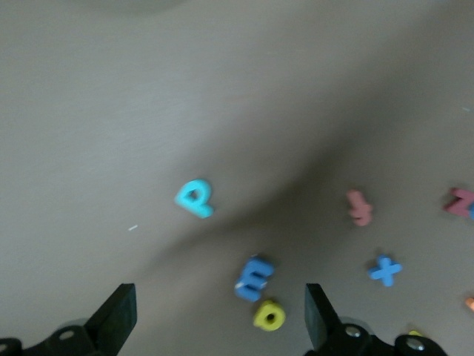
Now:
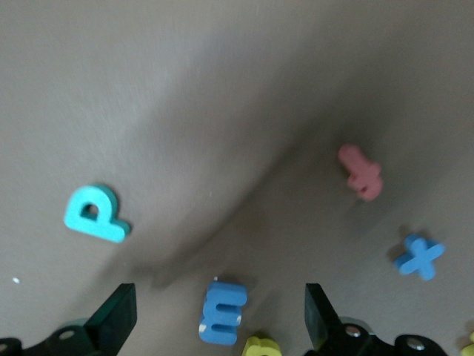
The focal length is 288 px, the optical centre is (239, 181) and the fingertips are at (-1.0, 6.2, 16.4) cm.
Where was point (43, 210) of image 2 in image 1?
[163, 189]
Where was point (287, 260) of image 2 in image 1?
[302, 253]
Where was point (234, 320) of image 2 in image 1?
[260, 285]
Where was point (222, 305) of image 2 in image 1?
[255, 273]
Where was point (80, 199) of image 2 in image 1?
[188, 187]
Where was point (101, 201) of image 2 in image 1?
[201, 190]
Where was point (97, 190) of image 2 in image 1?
[201, 183]
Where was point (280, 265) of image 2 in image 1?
[297, 255]
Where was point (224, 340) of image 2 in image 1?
[250, 297]
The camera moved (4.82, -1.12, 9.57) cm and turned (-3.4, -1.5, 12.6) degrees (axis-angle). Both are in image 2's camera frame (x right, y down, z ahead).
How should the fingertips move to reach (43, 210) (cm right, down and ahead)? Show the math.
Match in image 1: (163, 189)
Lens distortion: small
Corrected for the turn = (163, 189) rotated by (3.4, 1.5, -12.6) degrees = (173, 187)
Disparity in x = 173 − 43 = 130 px
Pixels from centre = 173 − 239 = -66 px
Depth = (focal length × move right − pixels from centre × move ahead) / disparity = (288 × 4.82 − (-66) × 9.57) / 130 = (1388.16 − (-631.62)) / 130 = 2019.78 / 130 = 15.5 cm
Right of the camera ≈ -10.7 cm
Down from the camera ≈ 1.6 cm
From the fingertips = (right, down, depth) − fingertips = (-10.7, 1.6, 15.5) − (-1.0, 6.2, 16.4) = (-9.7, -4.6, -0.9) cm
If I closed now, would that point be between the fingertips? no
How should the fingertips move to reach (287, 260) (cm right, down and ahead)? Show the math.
Match in image 1: (302, 253)
Lens distortion: small
Corrected for the turn = (302, 253) rotated by (3.4, 1.5, -12.6) degrees = (321, 220)
Disparity in y = 220 − 260 = -40 px
Pixels from centre = 220 − 181 = 39 px
Depth = (focal length × move down − pixels from centre × move ahead) / disparity = (288 × (-1.12) − 39 × 9.57) / (-40) = (-322.56 − 373.23) / (-40) = -695.79 / (-40) = 17.4 cm
Right of the camera = (x − centre x) × depth / focal length = (287 − 239) × 17.4 / 288 = 2.9 cm
Down from the camera = (y − centre y) × depth / focal length = (260 − 181) × 17.4 / 288 = 4.8 cm
From the fingertips = (right, down, depth) − fingertips = (2.9, 4.8, 17.4) − (-1.0, 6.2, 16.4) = (3.9, -1.4, 1.0) cm
If I closed now, would that point be between the fingertips? maybe
